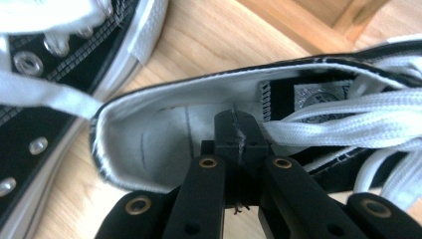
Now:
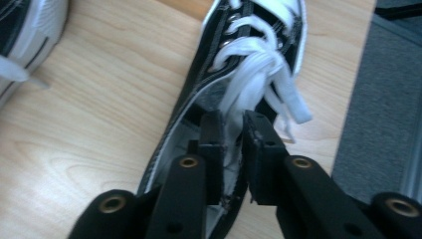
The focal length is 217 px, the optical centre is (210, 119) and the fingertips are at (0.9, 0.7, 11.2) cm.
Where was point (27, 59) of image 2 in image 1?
[113, 87]
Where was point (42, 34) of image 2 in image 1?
[134, 58]
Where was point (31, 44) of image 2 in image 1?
[122, 71]
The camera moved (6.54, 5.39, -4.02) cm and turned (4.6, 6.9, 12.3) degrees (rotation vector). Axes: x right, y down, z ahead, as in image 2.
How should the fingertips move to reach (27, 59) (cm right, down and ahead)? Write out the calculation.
Same point in image 1: (113, 87)
Lens distortion: small
With the camera's turn undone = (113, 87) rotated by (-4.6, -6.9, -12.3) degrees = (77, 129)
Parallax in y = 129 − 59 = 70 px
Pixels from centre = 129 − 119 = 10 px
Depth = (focal length × move down − pixels from centre × move ahead) / parallax = (217 × 5.39 − 10 × (-4.02)) / 70 = (1169.63 − (-40.2)) / 70 = 1209.83 / 70 = 17.3 cm
Right of the camera ≈ -14.8 cm
Down from the camera ≈ -4.8 cm
Offset = (right, down, depth) − fingertips = (-14.8, -4.8, 17.3) − (0.9, 0.7, 11.2) = (-15.7, -5.5, 6.1) cm
Between the fingers? no
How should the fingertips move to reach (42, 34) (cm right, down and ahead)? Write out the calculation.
Same point in image 1: (134, 58)
Lens distortion: small
With the camera's turn undone = (134, 58) rotated by (-4.6, -6.9, -12.3) degrees = (95, 94)
Parallax in y = 94 − 34 = 60 px
Pixels from centre = 94 − 119 = -25 px
Depth = (focal length × move down − pixels from centre × move ahead) / parallax = (217 × 5.39 − (-25) × (-4.02)) / 60 = (1169.63 − 100.5) / 60 = 1069.13 / 60 = 17.8 cm
Right of the camera ≈ -14.0 cm
Down from the camera ≈ -7.0 cm
Offset = (right, down, depth) − fingertips = (-14.0, -7.0, 17.8) − (0.9, 0.7, 11.2) = (-14.9, -7.7, 6.6) cm
Between the fingers? no
